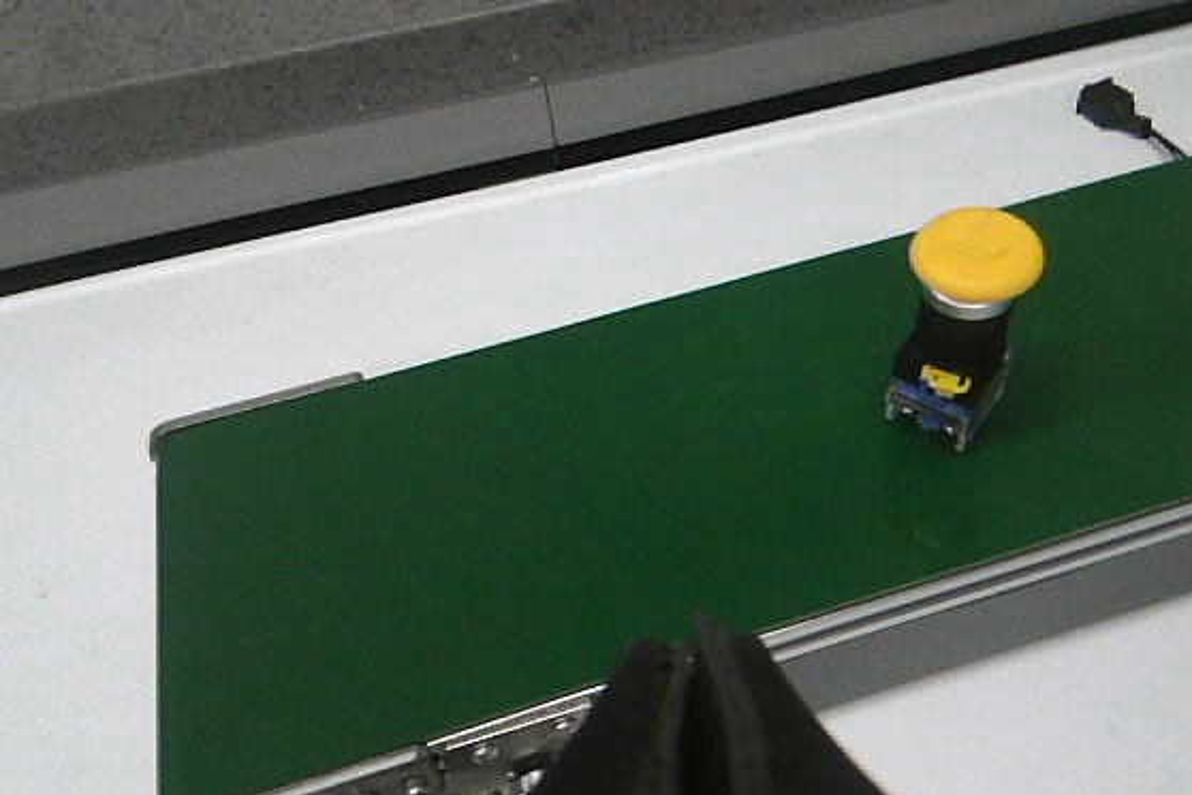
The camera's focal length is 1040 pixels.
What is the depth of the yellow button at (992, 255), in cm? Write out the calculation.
Real span ≈ 3.5 cm
Edges: (911, 255), (1043, 255)
Apparent span = 1043 - 911 = 132 px
Distance = focal length × real span / apparent span = 1040 × 3.5 / 132 = 27.6 cm
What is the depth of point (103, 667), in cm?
40.5
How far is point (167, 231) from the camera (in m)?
0.541
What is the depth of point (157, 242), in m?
0.543
